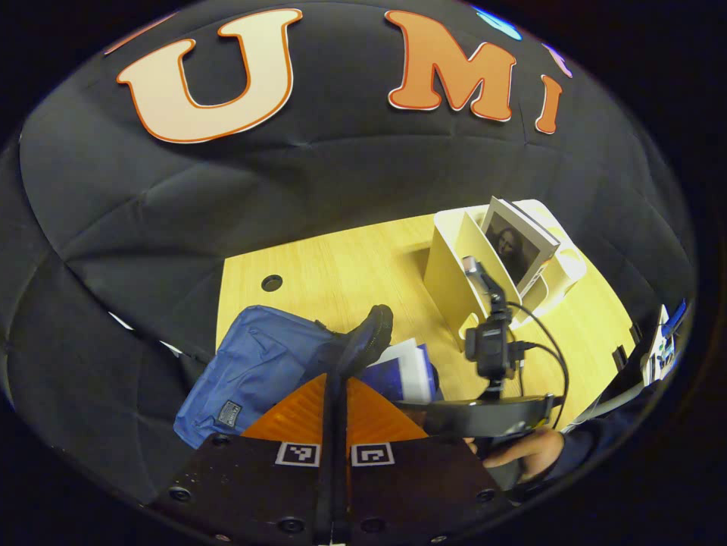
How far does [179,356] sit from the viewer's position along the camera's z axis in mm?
649

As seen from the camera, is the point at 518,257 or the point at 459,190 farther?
the point at 459,190

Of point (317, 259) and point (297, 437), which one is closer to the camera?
point (297, 437)

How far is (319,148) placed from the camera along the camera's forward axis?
0.43 m

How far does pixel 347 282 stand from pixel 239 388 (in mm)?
374

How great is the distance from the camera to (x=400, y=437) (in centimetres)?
7.4

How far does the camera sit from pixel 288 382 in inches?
12.93

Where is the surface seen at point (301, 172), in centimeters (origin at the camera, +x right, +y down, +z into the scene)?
(-12.7, -24.8, 47.1)

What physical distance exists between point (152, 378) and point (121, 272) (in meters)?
0.36

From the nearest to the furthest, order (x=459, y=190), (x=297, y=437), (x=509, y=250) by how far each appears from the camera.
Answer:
(x=297, y=437) < (x=509, y=250) < (x=459, y=190)

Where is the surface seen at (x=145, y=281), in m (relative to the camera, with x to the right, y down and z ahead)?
(-0.587, 0.023, 0.461)

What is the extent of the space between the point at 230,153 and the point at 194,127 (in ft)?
0.34

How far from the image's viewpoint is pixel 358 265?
62.9cm

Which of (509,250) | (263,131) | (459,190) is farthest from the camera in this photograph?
(459,190)

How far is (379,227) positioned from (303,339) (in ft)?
1.53

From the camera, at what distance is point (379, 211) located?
0.67 m

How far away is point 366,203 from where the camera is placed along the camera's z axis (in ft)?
2.04

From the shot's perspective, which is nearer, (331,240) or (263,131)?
(263,131)

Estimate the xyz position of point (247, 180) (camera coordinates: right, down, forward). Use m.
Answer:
(-0.244, -0.230, 0.445)

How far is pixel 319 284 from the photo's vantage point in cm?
59.0

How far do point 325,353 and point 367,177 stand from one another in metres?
0.44

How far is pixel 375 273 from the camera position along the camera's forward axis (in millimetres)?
609

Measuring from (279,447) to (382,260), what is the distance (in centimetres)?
59.6
